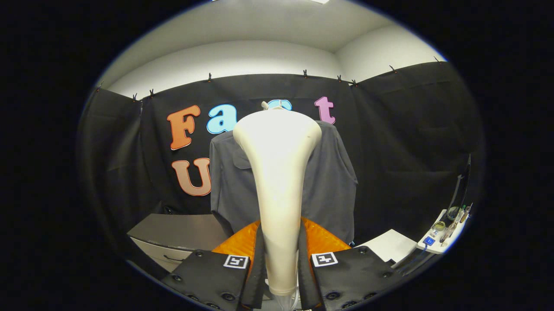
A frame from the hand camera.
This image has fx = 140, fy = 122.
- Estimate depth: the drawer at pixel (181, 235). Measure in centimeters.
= 37.9
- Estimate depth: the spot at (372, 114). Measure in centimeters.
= 106.1
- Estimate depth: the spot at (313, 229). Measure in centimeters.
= 10.5
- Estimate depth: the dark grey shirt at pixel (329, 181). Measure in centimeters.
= 39.5
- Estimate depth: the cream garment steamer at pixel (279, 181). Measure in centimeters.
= 11.1
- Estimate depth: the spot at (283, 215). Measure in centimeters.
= 10.5
